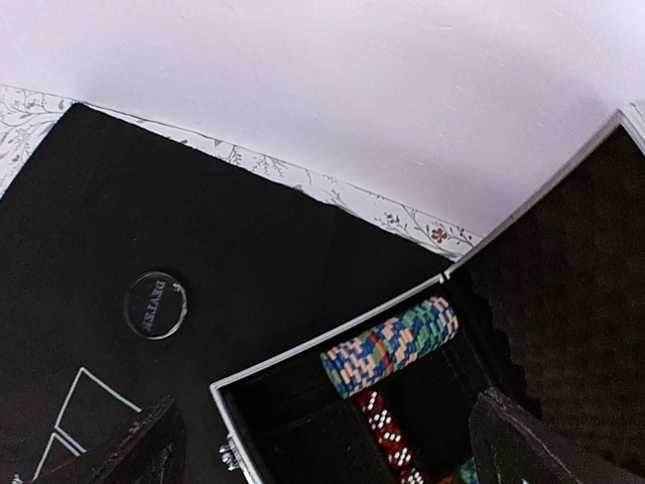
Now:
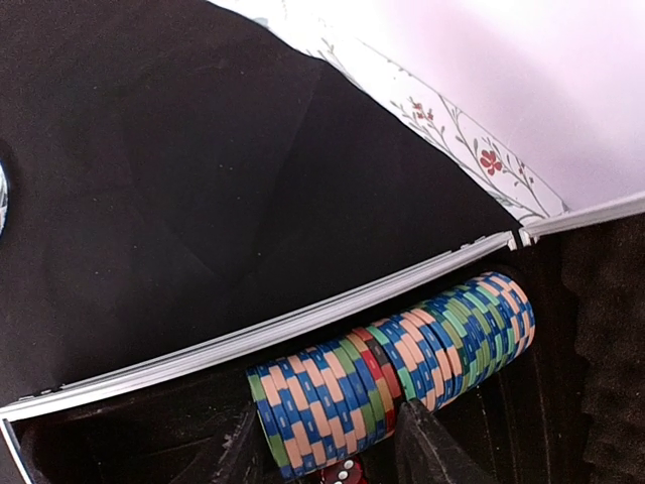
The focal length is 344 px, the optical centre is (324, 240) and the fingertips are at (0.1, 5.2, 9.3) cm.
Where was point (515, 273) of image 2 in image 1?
[445, 294]
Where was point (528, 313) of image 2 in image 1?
[449, 311]
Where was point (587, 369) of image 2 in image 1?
[506, 337]
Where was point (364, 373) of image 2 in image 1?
[370, 342]
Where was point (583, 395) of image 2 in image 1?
[510, 353]
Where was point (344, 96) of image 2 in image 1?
[348, 223]
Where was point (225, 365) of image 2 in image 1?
[310, 349]
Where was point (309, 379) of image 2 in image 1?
[347, 347]
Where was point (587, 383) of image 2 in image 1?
[508, 345]
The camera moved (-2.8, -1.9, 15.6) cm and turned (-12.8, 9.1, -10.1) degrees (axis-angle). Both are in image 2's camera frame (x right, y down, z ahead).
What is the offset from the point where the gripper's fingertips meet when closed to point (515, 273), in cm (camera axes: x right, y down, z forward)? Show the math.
In image 1: (445, 294)
Lens distortion: too large to triangulate
Depth ≈ 12.4 cm
Right of the camera ≈ 7.7 cm
Down from the camera ≈ 1.3 cm
From the fingertips = (right, down, depth) - fingertips = (7.7, 1.3, 12.4) - (0.1, 5.2, 9.3) = (7.6, -3.9, 3.1) cm
Between the fingers? no
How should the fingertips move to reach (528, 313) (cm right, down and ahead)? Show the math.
In image 1: (449, 311)
Lens distortion: too large to triangulate
Depth ≈ 11.3 cm
Right of the camera ≈ 7.7 cm
Down from the camera ≈ 2.8 cm
From the fingertips = (right, down, depth) - fingertips = (7.7, 2.8, 11.3) - (0.1, 5.2, 9.3) = (7.6, -2.4, 2.0) cm
Between the fingers? no
